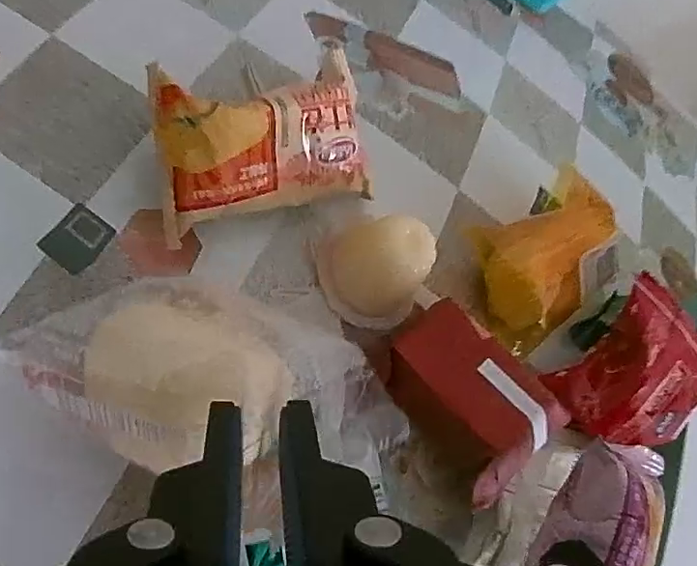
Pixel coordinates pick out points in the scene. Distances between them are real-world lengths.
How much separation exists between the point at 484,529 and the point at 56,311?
0.637ft

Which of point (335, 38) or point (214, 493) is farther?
point (335, 38)

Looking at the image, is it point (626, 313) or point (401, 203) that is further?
point (401, 203)

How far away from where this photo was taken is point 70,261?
7.75 inches

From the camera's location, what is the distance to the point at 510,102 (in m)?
0.341

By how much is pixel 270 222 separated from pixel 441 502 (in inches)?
5.32

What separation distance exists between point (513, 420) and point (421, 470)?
44 mm

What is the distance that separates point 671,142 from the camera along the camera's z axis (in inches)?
16.97

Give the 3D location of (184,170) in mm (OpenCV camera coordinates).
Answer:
(-57, -40, 201)

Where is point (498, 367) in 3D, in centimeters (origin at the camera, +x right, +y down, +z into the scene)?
(5.9, 3.3, 22.7)

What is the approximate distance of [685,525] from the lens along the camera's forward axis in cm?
29.3

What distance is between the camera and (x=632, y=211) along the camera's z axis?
1.192ft

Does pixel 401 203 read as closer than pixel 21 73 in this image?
No

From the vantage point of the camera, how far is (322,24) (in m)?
0.295

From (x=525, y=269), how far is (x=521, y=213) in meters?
0.078

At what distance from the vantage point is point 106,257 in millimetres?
204

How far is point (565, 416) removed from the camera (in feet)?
0.766

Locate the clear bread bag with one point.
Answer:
(190, 367)
